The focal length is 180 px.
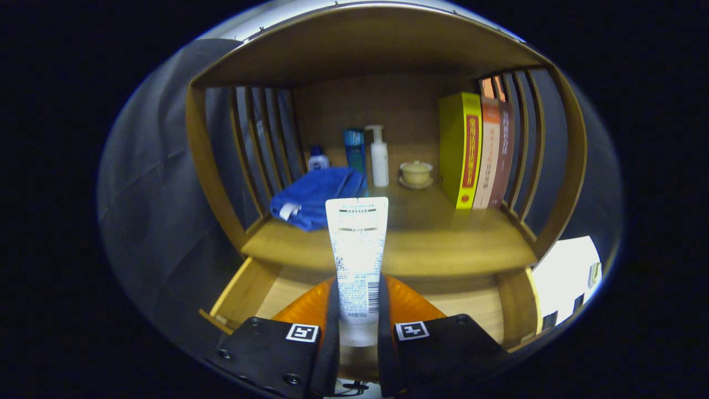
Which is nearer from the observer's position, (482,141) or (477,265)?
(477,265)

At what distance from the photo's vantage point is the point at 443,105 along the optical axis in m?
0.331

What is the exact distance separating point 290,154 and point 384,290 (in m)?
0.484

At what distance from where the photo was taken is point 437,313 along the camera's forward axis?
7.3 centimetres

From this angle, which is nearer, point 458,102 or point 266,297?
point 458,102

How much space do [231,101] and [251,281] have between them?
1.376 ft

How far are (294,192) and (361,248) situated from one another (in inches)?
11.64

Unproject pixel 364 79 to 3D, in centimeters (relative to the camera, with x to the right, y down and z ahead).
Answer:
(1.4, -38.4, 36.4)

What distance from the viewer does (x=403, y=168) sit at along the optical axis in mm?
450

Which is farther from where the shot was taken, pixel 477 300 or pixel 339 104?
pixel 339 104

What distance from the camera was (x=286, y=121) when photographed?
0.424m

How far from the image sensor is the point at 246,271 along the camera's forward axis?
11.35 inches

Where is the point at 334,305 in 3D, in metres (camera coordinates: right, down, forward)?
(-0.015, 0.067, 0.092)

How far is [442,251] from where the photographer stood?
0.250 m

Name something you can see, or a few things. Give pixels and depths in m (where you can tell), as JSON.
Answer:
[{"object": "wooden cabinet", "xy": [205, 162]}, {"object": "blue cap", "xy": [316, 149], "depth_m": 0.476}, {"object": "saucer", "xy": [416, 187], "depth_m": 0.445}, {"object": "white tube", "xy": [358, 257], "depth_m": 0.115}, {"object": "blue cloth", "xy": [318, 194], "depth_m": 0.341}, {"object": "yellow book", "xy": [460, 149], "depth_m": 0.300}]

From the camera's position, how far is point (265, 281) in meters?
0.355

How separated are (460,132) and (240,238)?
1.589ft

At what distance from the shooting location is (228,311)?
0.213 m
